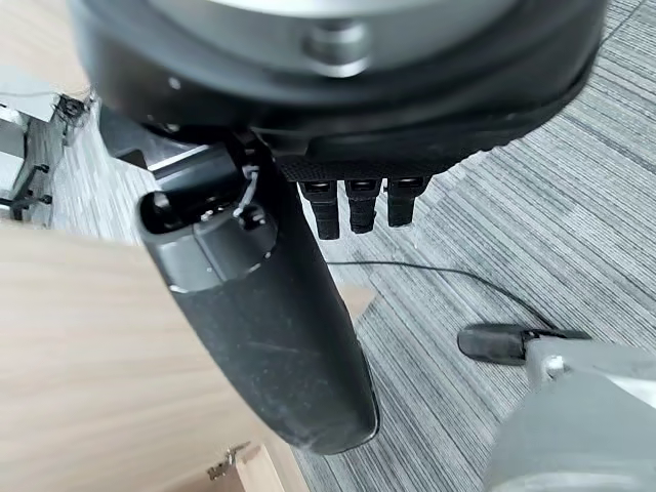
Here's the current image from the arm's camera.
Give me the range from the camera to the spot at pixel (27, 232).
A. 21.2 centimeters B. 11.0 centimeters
A
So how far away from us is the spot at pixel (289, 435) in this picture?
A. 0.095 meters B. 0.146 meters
A
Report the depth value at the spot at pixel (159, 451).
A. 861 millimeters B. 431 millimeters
B
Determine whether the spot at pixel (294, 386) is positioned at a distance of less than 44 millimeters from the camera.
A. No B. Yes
A
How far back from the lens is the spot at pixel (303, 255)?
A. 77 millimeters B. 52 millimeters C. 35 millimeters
A
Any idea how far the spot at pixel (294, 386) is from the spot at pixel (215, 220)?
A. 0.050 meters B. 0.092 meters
A
